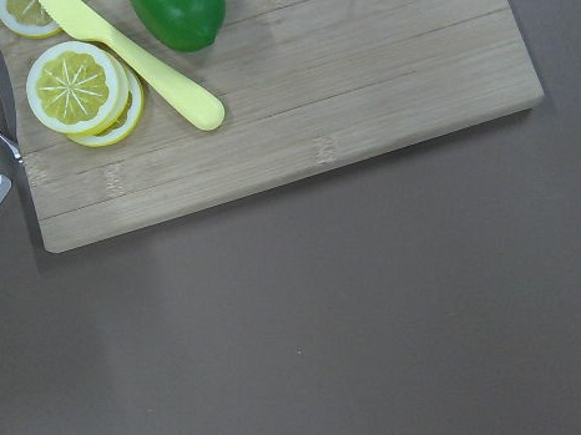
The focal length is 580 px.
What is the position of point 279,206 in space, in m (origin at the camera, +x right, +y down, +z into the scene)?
(-0.007, -0.007, 0.374)

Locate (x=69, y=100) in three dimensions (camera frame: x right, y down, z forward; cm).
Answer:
(-13.5, -7.2, 35.0)

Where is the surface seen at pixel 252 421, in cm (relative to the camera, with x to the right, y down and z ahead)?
(-2.3, 12.6, 35.2)

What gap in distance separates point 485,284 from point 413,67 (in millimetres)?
144

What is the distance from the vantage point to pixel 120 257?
14.39 inches

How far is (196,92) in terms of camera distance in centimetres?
36.1

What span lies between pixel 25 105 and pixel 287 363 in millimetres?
233

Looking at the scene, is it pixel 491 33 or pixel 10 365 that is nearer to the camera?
pixel 10 365

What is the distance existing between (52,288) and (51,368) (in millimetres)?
50

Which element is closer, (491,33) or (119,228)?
(119,228)

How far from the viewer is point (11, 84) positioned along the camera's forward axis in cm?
36.7

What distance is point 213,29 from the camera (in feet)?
1.140

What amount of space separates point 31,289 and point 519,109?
33.2 centimetres

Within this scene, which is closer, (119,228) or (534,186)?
(119,228)

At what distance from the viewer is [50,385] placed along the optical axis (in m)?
0.351

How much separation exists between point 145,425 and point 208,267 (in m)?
0.105

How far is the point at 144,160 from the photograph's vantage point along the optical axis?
0.361m

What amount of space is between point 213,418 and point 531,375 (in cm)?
19.8

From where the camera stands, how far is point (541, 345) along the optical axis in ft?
1.200

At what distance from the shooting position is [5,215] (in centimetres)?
36.8

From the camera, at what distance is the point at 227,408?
0.353 m
